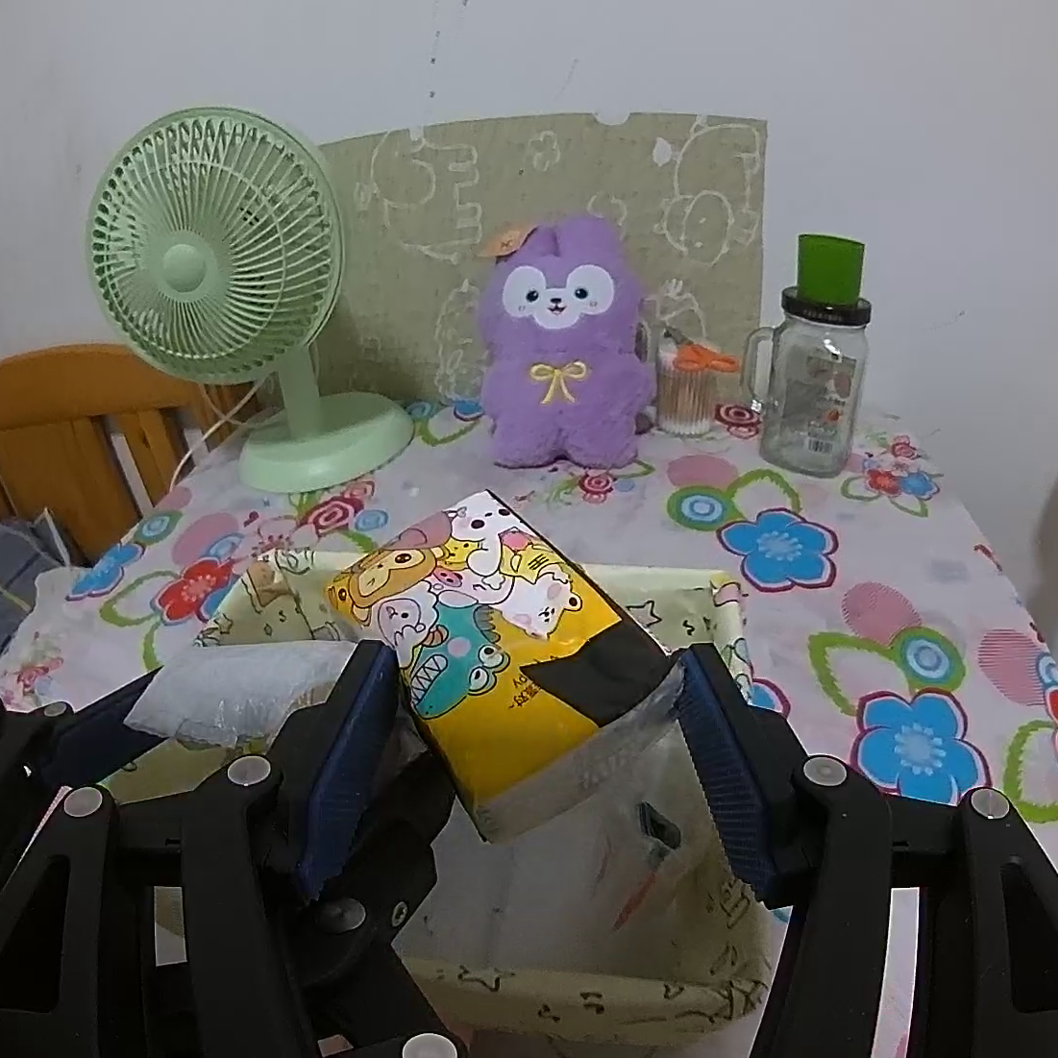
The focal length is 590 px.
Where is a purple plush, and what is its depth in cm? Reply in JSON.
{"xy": [565, 385], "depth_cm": 44.7}
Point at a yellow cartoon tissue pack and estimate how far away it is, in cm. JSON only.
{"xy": [532, 680], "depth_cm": 10.1}
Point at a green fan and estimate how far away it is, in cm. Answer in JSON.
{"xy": [212, 225], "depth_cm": 31.7}
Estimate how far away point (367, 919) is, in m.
0.073
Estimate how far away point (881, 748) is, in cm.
23.4
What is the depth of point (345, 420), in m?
0.530
